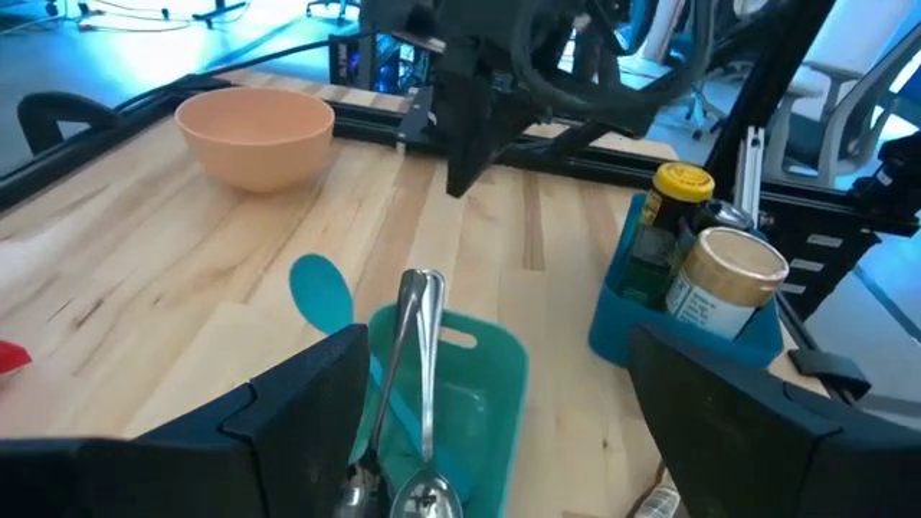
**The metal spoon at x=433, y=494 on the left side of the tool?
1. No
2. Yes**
2

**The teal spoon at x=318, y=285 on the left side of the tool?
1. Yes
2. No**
1

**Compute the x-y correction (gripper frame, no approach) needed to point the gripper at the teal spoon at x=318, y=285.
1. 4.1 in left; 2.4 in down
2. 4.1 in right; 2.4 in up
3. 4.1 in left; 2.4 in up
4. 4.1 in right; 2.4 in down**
1

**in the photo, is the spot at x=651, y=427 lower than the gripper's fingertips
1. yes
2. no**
1

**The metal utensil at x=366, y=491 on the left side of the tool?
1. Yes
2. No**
1

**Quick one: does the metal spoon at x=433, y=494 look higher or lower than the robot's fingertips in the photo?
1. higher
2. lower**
2

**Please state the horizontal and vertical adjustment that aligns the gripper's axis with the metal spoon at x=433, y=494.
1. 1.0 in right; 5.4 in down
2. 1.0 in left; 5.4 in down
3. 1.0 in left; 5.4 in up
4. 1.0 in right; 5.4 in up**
2

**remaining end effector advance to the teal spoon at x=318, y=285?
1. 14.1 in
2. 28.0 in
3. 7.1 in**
3

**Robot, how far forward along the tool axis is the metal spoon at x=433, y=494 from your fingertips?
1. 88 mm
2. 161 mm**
1

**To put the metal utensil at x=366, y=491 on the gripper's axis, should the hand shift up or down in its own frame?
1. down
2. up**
1

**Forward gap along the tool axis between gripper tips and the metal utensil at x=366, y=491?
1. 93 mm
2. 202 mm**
1

